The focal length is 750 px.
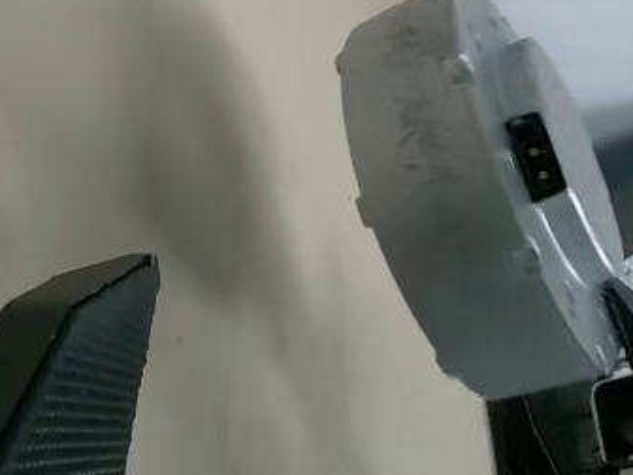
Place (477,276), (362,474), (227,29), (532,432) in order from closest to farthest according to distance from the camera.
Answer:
(477,276), (532,432), (227,29), (362,474)

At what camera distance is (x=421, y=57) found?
0.130 meters

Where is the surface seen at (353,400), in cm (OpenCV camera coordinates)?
(1.6, 6.9, 32.0)

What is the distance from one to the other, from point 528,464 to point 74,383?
15.1cm

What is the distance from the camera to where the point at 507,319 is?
12.7 cm

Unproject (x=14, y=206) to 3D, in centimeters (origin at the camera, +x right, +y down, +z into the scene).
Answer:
(-5.8, -0.6, 14.5)

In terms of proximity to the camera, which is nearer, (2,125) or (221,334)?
(2,125)

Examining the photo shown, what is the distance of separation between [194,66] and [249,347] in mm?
89

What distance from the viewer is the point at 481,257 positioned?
122mm

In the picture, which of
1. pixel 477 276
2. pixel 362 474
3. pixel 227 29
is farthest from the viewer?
pixel 362 474

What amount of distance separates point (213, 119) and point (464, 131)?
0.133 meters

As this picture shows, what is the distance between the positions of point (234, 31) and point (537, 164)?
0.542ft

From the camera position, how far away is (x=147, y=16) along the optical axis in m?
0.211

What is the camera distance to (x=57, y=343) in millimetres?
72

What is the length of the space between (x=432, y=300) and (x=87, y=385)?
0.067 metres

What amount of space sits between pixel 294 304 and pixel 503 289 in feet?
0.515

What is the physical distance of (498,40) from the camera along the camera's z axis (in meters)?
0.157

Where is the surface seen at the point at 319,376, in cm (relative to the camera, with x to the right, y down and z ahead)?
(0.1, 5.3, 28.7)

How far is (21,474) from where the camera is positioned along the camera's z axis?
64 mm

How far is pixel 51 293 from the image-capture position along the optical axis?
3.23 inches

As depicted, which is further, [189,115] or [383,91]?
[189,115]

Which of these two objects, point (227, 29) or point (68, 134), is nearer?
point (68, 134)

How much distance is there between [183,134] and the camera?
0.218 meters
